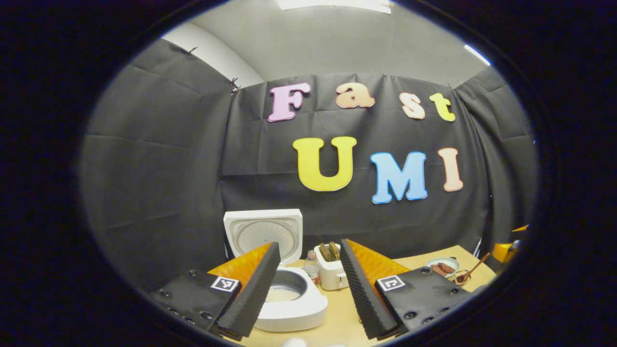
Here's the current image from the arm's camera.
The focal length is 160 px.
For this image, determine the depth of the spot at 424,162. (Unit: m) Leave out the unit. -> 0.706
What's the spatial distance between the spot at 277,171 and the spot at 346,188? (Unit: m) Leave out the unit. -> 0.405
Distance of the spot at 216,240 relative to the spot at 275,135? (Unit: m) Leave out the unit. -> 0.868
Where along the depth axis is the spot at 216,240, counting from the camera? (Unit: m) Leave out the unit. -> 0.788
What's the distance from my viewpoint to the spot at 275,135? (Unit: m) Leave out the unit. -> 0.913
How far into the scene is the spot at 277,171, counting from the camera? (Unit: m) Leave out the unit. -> 0.888
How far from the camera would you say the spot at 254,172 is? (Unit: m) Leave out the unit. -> 0.915
